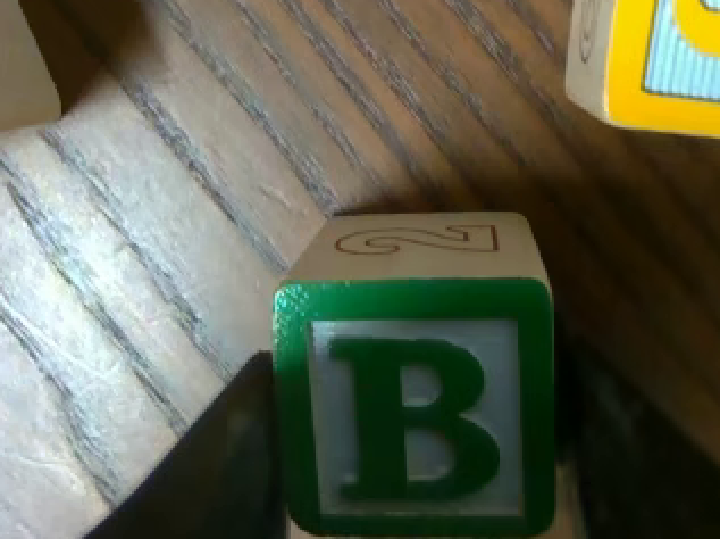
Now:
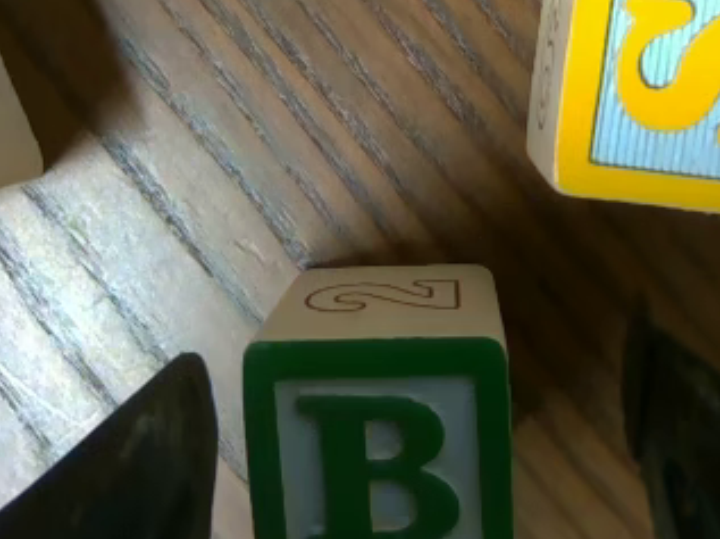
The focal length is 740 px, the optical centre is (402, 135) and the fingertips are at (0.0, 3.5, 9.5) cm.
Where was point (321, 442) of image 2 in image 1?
[355, 387]
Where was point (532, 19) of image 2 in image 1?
out of view
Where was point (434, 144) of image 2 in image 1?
[468, 85]
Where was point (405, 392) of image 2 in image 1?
[443, 335]
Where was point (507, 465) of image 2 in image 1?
[549, 412]
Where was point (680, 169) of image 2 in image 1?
out of view
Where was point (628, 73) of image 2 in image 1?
out of view
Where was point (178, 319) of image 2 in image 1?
[201, 268]
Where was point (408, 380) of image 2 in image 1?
[446, 323]
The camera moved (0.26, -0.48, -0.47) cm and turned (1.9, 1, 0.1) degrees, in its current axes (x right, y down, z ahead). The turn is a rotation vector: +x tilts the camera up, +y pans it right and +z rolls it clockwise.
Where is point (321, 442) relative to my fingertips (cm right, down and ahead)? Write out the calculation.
Same point in image 1: (355, 387)
Lens distortion: small
Without the rotation = (355, 387) rotated by (-1.9, -1, -0.1) degrees = (342, 415)
Shift in y = 415 - 442 = -27 px
Pixels from centre = 415 - 135 = 280 px
Depth = (focal length * move down - pixels from centre * move ahead) / shift = (740 * (-0.48) - 280 * (-0.47)) / (-27) = (-355.2 - (-131.6)) / (-27) = -223.6 / (-27) = 8.3 cm
Right of the camera = (x - centre x) * depth / focal length = (321 - 402) * 8.3 / 740 = -0.9 cm
Down from the camera = (y - centre y) * depth / focal length = (442 - 135) * 8.3 / 740 = 3.4 cm
From the fingertips = (right, down, depth) - fingertips = (-0.9, 3.4, 8.3) - (0.0, 3.5, 9.5) = (-0.9, -0.1, -1.2) cm
Would the fingertips close on that exact spot? yes
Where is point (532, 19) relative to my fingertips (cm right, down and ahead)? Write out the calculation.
Same point in image 1: out of view, so can't triangulate
Estimated depth: about 10.6 cm
Right of the camera = (x - centre x) * depth / focal length = (532 - 402) * 10.6 / 740 = 1.9 cm
Down from the camera = (y - centre y) * depth / focal length = (19 - 135) * 10.6 / 740 = -1.7 cm
From the fingertips = (right, down, depth) - fingertips = (1.9, -1.7, 10.6) - (0.0, 3.5, 9.5) = (1.9, -5.2, 1.1) cm
Would the fingertips close on that exact spot? no
